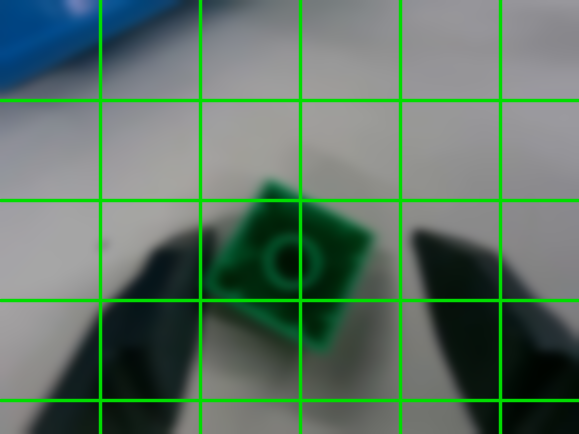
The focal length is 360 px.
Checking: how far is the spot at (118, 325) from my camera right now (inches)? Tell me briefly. The spot at (118, 325) is at a depth of 2.6 in.
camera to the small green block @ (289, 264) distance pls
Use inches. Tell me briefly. The small green block @ (289, 264) sits 3.9 in from the camera.
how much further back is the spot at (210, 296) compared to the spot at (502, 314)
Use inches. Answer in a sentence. From the camera, the spot at (210, 296) is more distant than the spot at (502, 314) by 1.3 in.
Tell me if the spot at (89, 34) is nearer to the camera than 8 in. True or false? true
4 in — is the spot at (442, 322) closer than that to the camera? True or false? true
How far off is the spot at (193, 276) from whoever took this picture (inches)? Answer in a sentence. The spot at (193, 276) appears at a camera distance of 3.2 in.
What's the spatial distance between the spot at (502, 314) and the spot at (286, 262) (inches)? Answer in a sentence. The spot at (502, 314) and the spot at (286, 262) are 2.1 in apart.
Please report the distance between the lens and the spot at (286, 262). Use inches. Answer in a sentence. The spot at (286, 262) appears at a camera distance of 3.9 in.
